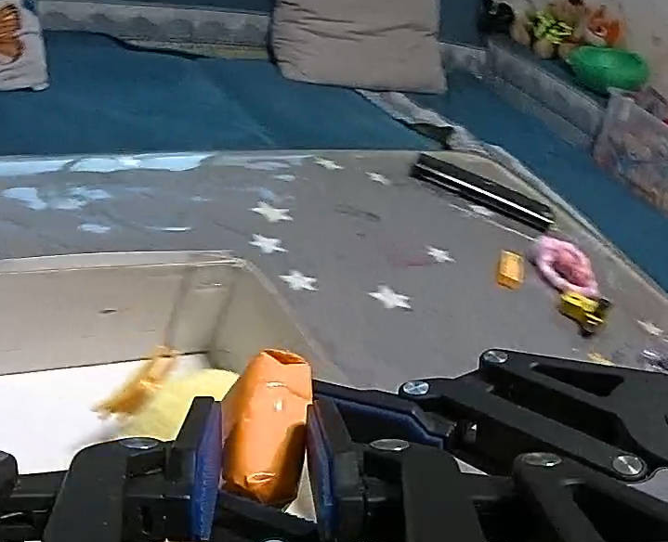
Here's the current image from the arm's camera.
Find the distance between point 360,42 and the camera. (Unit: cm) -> 201.9
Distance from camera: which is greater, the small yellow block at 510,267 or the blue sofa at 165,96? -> blue sofa
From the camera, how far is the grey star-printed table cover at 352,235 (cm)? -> 57.7
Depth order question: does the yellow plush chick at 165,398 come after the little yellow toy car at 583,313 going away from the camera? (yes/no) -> no
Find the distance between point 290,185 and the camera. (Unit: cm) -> 61.7
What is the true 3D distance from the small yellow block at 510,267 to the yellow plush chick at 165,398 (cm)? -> 39.1
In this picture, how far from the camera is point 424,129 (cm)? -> 184.0
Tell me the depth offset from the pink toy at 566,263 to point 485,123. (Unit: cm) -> 140.4
